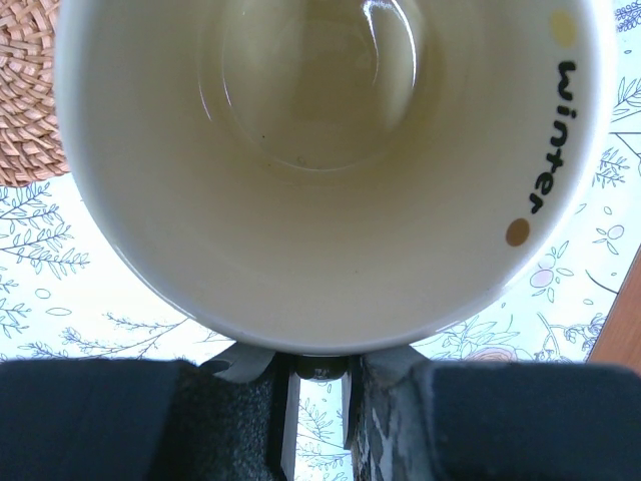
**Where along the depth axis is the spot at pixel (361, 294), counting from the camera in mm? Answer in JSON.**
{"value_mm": 88}

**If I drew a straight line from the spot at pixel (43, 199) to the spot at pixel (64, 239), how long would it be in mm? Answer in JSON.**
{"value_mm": 19}

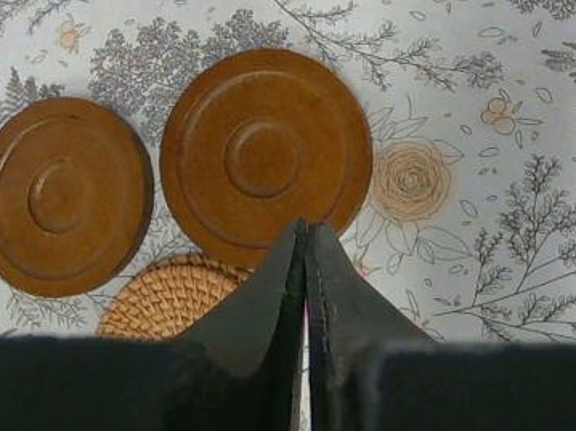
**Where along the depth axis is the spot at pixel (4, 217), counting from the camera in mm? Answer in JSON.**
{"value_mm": 357}

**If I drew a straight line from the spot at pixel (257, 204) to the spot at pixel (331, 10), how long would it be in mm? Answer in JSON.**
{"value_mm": 106}

